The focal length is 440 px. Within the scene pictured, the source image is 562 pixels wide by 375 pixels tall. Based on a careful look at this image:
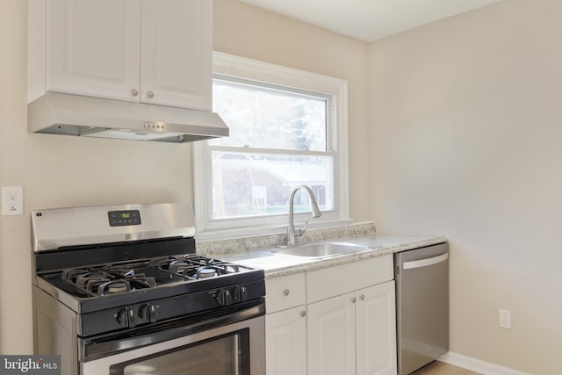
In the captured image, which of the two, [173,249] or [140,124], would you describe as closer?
[140,124]

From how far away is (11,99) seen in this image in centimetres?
184

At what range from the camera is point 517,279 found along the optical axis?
2754mm

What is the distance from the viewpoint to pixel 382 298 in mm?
2619

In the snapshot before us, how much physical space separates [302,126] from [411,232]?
114 cm

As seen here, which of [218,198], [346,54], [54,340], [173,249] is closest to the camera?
[54,340]

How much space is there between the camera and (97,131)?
1.88 m

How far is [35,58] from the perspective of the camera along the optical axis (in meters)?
1.75

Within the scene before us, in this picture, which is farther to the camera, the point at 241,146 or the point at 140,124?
the point at 241,146

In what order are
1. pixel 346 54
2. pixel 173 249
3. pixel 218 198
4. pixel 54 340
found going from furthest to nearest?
1. pixel 346 54
2. pixel 218 198
3. pixel 173 249
4. pixel 54 340

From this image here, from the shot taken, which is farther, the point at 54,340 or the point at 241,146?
the point at 241,146

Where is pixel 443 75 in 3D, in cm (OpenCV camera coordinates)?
(114, -78, 309)

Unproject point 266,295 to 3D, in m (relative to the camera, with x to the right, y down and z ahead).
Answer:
(-0.07, 0.49, 2.00)

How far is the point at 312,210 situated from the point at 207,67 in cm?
123

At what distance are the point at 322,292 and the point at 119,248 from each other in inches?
40.2

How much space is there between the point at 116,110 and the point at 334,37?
2.03 m

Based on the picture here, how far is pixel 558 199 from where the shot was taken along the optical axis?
8.50ft

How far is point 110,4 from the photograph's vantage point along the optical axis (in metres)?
1.76

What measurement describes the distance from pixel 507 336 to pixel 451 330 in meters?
0.37

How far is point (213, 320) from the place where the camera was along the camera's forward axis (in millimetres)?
1683

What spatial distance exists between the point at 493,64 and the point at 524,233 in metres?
1.09

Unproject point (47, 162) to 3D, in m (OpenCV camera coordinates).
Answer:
(-1.02, -0.11, 1.92)

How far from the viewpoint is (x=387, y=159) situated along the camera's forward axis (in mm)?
3439
